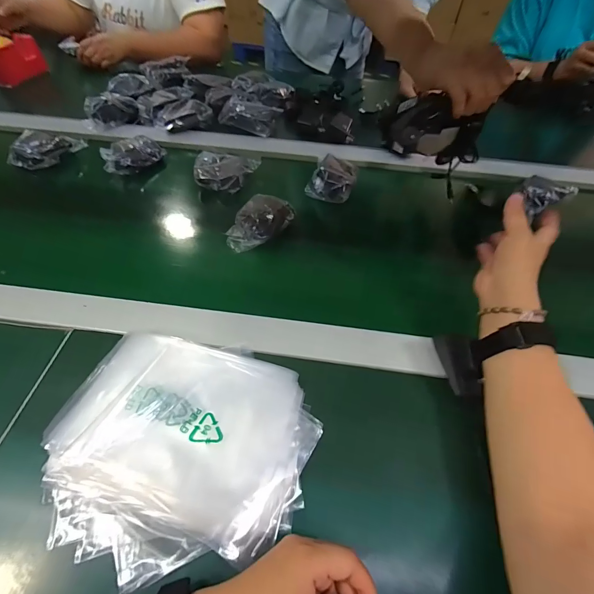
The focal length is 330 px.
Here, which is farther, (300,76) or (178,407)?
(300,76)

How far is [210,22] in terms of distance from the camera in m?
0.94

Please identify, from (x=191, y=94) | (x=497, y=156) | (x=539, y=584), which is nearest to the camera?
(x=539, y=584)

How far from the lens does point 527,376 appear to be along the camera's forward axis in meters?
0.31

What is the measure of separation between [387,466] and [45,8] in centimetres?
142.8

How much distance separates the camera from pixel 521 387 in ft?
1.00

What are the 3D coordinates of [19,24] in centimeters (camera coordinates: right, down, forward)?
(-74.9, -73.5, 89.6)

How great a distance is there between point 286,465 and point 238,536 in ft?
0.22

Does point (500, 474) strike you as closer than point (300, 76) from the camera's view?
Yes

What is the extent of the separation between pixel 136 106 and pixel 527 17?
3.348 ft

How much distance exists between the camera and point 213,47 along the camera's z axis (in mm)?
991

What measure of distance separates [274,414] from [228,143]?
0.60 meters

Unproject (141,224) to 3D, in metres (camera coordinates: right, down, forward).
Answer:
(-0.446, -0.207, 0.953)

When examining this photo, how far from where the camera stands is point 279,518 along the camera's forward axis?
291 mm

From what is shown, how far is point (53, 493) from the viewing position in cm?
30.0

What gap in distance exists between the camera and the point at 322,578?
232 millimetres

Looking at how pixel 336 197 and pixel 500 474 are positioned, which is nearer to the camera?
pixel 500 474

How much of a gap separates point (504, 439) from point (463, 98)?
385mm

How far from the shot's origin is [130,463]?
12.00 inches

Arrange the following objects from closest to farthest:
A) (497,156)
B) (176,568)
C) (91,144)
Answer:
(176,568)
(91,144)
(497,156)

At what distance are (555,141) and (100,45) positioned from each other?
49.11 inches

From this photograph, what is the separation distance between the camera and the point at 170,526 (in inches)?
11.16

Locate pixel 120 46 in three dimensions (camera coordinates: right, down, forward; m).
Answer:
(-0.472, -0.668, 0.887)
